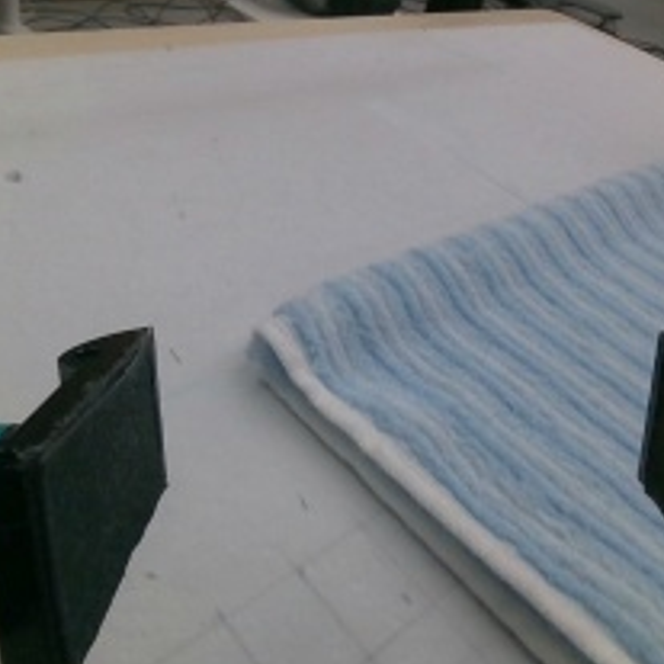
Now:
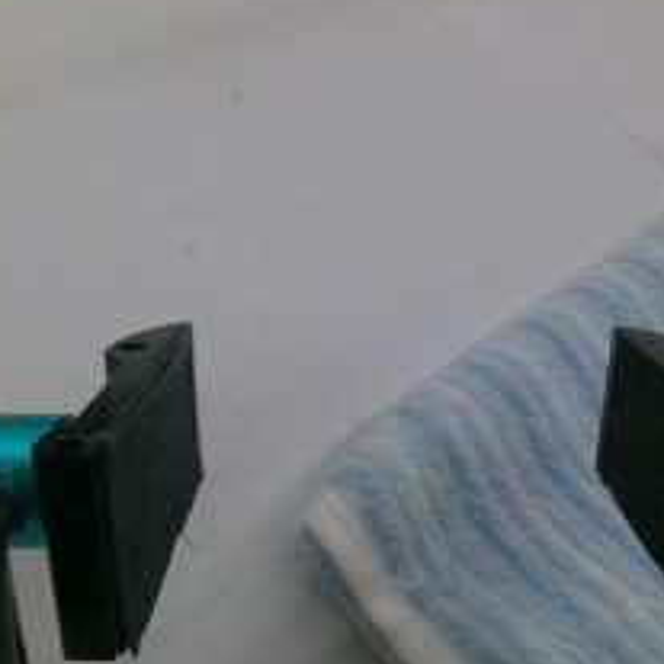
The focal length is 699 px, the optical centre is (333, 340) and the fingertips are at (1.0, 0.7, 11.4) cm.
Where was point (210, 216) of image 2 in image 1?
[194, 200]
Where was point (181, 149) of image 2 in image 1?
[175, 164]
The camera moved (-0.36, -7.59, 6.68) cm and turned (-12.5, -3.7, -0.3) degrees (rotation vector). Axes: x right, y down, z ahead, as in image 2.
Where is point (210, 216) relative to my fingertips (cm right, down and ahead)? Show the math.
In image 1: (194, 200)
Lens distortion: small
With the camera's turn undone = (194, 200) rotated by (12.5, 3.7, 0.3) degrees = (234, 33)
Disparity in y = 33 - 216 = -183 px
Pixels from centre = 33 - 340 = -307 px
Depth = (focal length * move down - pixels from centre * move ahead) / disparity = (699 * (-7.59) - (-307) * 6.68) / (-183) = (-5305.41 - (-2050.76)) / (-183) = -3254.65 / (-183) = 17.8 cm
Right of the camera = (x - centre x) * depth / focal length = (210 - 333) * 17.8 / 699 = -3.1 cm
Down from the camera = (y - centre y) * depth / focal length = (216 - 340) * 17.8 / 699 = -3.2 cm
From the fingertips = (right, down, depth) - fingertips = (-3.1, -3.2, 17.8) - (1.0, 0.7, 11.4) = (-4.1, -3.9, 6.4) cm
Between the fingers? no
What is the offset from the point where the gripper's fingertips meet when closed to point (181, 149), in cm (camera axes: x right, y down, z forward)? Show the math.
In image 1: (175, 164)
Lens distortion: small
With the camera's turn undone = (175, 164) rotated by (12.5, 3.7, 0.3) degrees = (212, -8)
Disparity in y = -8 - 149 = -157 px
Pixels from centre = -8 - 340 = -348 px
Depth = (focal length * move down - pixels from centre * move ahead) / disparity = (699 * (-7.59) - (-348) * 6.68) / (-157) = (-5305.41 - (-2324.64)) / (-157) = -2980.77 / (-157) = 19.0 cm
Right of the camera = (x - centre x) * depth / focal length = (181 - 333) * 19.0 / 699 = -4.1 cm
Down from the camera = (y - centre y) * depth / focal length = (149 - 340) * 19.0 / 699 = -5.2 cm
From the fingertips = (right, down, depth) - fingertips = (-4.1, -5.2, 19.0) - (1.0, 0.7, 11.4) = (-5.1, -5.9, 7.6) cm
Between the fingers? no
